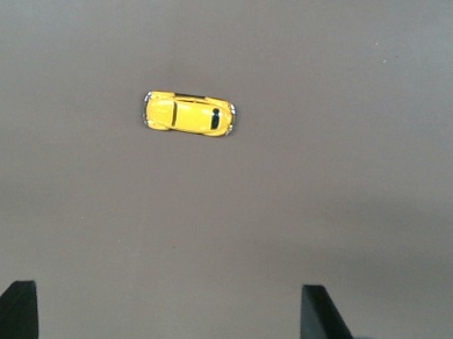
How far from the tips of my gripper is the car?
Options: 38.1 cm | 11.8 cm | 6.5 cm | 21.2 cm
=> 38.1 cm
